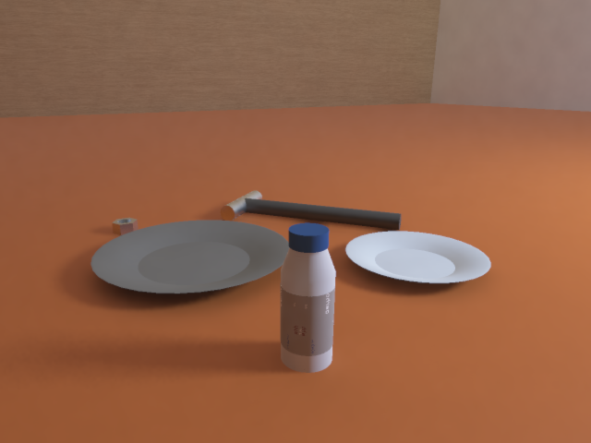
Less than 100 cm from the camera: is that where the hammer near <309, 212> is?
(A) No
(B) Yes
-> B
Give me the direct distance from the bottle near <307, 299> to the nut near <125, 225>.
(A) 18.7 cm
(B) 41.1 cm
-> B
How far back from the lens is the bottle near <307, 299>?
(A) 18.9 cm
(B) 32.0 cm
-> B
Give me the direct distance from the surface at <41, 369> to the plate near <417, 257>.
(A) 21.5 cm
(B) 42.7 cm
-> B
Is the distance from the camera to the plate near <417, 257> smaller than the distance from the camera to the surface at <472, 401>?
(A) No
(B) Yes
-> A
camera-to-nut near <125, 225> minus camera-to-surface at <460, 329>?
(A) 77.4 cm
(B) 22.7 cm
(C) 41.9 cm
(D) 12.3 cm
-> B
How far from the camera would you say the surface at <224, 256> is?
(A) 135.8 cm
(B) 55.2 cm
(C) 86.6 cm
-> B
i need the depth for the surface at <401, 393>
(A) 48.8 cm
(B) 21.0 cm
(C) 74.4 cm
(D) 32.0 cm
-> D
